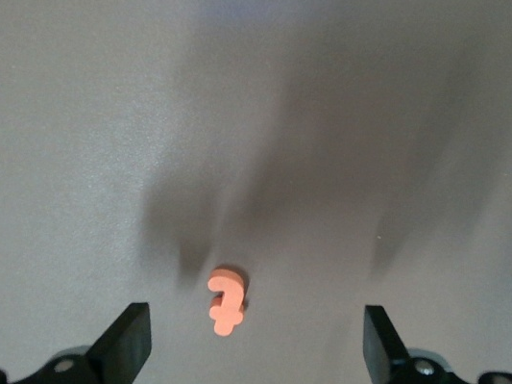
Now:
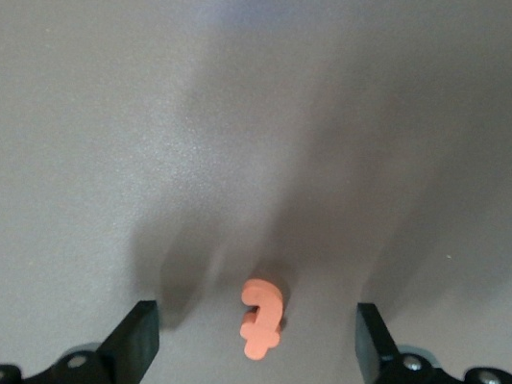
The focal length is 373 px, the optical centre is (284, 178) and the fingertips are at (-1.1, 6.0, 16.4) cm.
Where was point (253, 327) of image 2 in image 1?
[220, 309]
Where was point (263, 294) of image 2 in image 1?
[226, 281]
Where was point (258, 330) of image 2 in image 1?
[224, 311]
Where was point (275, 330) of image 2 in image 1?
[238, 310]
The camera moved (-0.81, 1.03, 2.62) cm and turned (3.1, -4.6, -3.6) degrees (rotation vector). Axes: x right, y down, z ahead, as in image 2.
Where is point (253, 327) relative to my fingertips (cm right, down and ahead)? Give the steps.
Same point in image 1: (220, 309)
Lens distortion: small, but the parallax is too slight for a reliable depth
Depth by eye ≈ 14.6 cm
Right of the camera = (x - centre x) * depth / focal length = (253 - 284) * 14.6 / 373 = -1.2 cm
Down from the camera = (y - centre y) * depth / focal length = (327 - 178) * 14.6 / 373 = 5.8 cm
Offset = (right, down, depth) - fingertips = (-1.2, 5.8, 14.6) - (-1.1, 6.0, 16.4) = (-0.1, -0.2, -1.8) cm
Between the fingers? yes
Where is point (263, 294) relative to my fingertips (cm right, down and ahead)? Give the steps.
Same point in image 1: (226, 281)
Lens distortion: small
With the camera's turn undone = (226, 281) rotated by (-3.1, 4.6, 3.6) degrees = (249, 299)
Shift in x = 249 - 263 = -14 px
Pixels from centre = 249 - 284 = -35 px
Depth = (focal length * move right - pixels from centre * move ahead) / shift = (373 * (-0.81) - (-35) * 2.62) / (-14) = (-302.13 - (-91.7)) / (-14) = -210.43 / (-14) = 15.0 cm
Right of the camera = (x - centre x) * depth / focal length = (263 - 284) * 15.0 / 373 = -0.8 cm
Down from the camera = (y - centre y) * depth / focal length = (294 - 178) * 15.0 / 373 = 4.7 cm
Offset = (right, down, depth) - fingertips = (-0.8, 4.7, 15.0) - (-1.1, 6.0, 16.4) = (0.3, -1.3, -1.4) cm
Between the fingers? maybe
